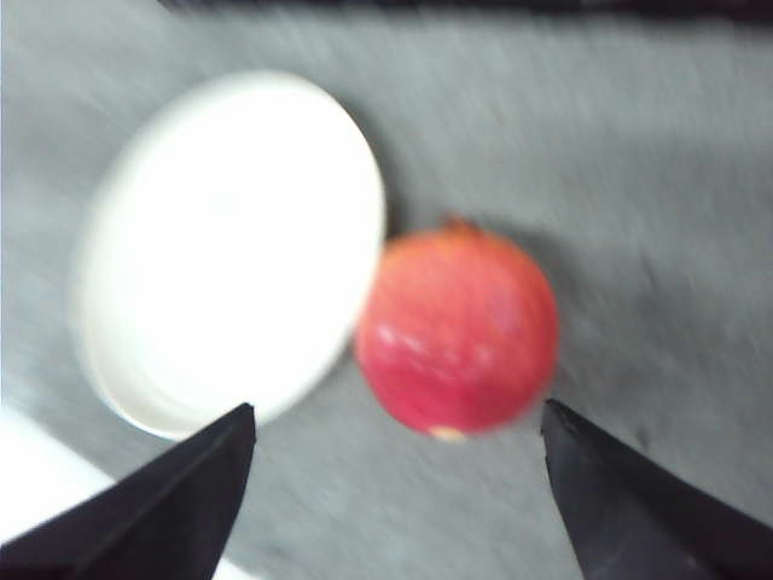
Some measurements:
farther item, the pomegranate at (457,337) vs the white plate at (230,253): the white plate
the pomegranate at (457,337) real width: 7.0 cm
